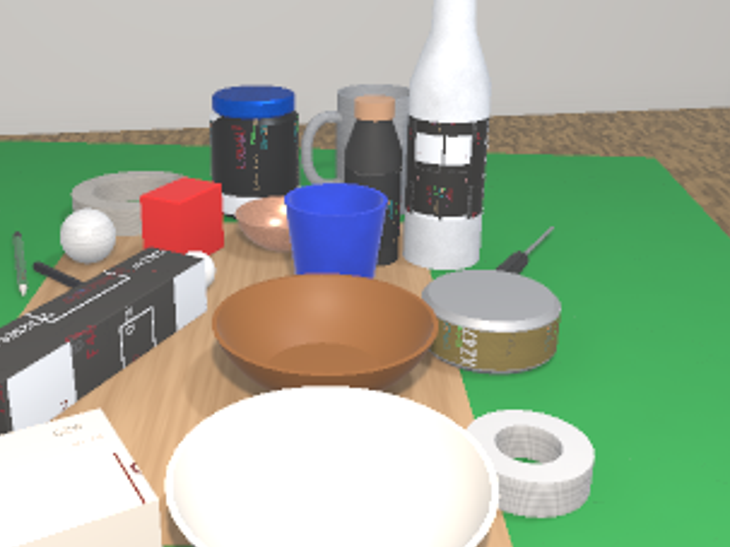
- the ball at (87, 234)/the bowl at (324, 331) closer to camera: the bowl
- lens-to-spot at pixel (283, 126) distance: 0.745 meters
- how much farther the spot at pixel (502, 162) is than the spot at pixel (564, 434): 0.508 meters
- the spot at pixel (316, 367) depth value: 0.530 meters
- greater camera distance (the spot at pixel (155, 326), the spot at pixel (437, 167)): the spot at pixel (437, 167)
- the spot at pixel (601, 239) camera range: 0.750 meters
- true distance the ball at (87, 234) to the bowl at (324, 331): 0.214 meters
